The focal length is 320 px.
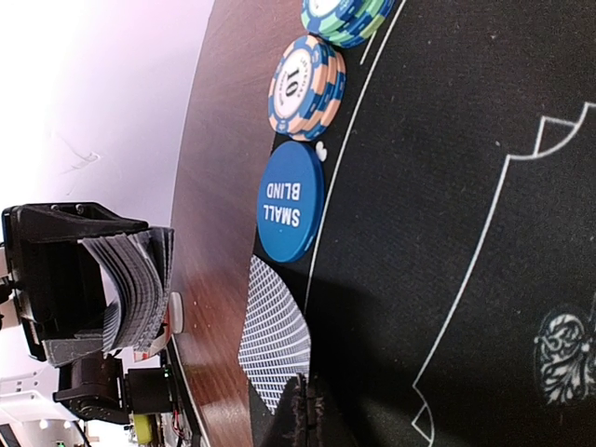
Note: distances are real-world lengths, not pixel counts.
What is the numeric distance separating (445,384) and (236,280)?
0.143 meters

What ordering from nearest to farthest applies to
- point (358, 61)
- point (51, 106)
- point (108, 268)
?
point (358, 61)
point (108, 268)
point (51, 106)

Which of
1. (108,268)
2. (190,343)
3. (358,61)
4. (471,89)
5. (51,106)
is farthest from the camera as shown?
(51,106)

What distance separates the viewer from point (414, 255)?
0.073m

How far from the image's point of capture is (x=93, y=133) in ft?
1.307

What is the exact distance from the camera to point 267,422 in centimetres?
13.3

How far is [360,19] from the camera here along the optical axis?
0.083 metres

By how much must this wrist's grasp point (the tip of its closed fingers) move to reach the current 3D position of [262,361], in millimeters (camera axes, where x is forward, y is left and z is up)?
(39, 20, -8)

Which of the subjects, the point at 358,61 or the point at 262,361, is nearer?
the point at 358,61

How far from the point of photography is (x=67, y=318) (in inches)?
6.34

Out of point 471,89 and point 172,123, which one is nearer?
point 471,89

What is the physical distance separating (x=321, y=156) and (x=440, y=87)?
0.051 metres

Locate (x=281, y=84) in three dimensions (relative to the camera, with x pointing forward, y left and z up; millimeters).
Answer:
(119, 8, 55)

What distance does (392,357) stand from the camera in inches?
3.00

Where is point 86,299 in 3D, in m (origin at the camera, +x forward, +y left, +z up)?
(0.181, 0.152, -0.055)

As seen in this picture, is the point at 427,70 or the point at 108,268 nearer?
the point at 427,70

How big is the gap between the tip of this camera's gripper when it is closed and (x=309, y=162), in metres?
0.077

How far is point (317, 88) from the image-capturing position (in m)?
0.097

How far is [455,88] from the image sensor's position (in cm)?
6.4

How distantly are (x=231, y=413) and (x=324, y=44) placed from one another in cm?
22.3

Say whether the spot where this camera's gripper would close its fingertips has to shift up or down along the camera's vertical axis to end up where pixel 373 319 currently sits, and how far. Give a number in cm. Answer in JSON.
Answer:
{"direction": "up", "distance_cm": 2.7}

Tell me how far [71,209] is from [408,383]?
0.663 ft

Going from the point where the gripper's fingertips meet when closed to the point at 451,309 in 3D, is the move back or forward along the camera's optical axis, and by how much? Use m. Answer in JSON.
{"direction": "back", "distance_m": 0.029}

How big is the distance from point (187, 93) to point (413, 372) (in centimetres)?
48.3

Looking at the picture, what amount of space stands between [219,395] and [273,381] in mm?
126

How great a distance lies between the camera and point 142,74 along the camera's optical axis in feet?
1.303

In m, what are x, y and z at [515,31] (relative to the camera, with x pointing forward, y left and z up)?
(0.049, -0.046, 0.041)
